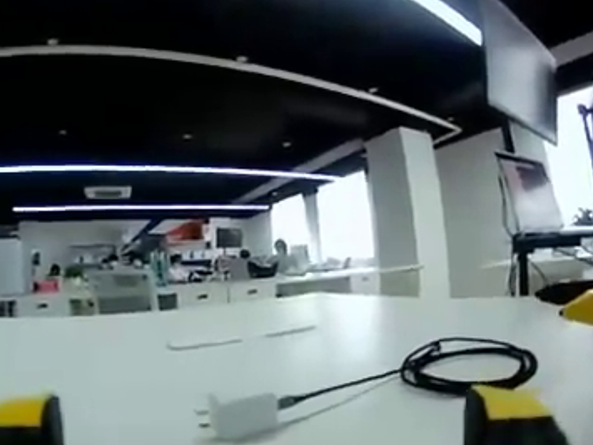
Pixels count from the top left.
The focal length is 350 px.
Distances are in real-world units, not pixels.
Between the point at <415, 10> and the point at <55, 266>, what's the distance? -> Roughly 20.9 feet.
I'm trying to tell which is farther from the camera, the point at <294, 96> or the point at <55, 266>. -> The point at <55, 266>.
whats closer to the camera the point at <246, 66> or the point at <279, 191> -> The point at <246, 66>.
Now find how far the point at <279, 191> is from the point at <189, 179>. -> Roughly 5.4 feet.
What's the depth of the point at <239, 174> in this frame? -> Roughly 19.3 feet.
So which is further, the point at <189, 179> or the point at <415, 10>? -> The point at <189, 179>.
